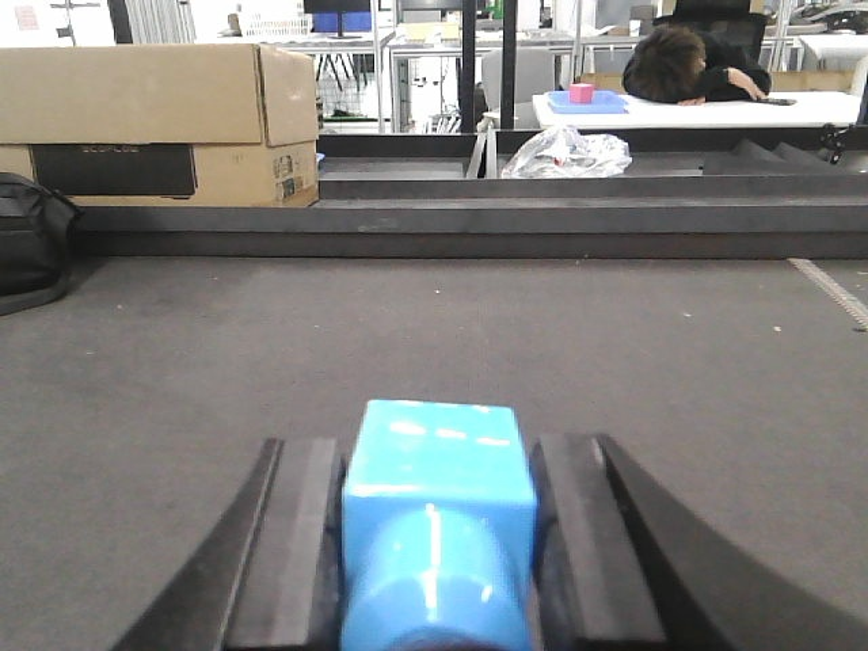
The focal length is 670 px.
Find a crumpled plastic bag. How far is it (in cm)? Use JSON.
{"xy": [563, 152], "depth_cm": 154.6}
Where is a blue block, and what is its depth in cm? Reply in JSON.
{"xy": [434, 475], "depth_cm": 9.8}
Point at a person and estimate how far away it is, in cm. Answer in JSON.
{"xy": [685, 61], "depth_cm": 199.7}
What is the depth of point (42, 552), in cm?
49.2
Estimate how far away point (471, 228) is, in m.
0.931
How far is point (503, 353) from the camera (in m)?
0.717
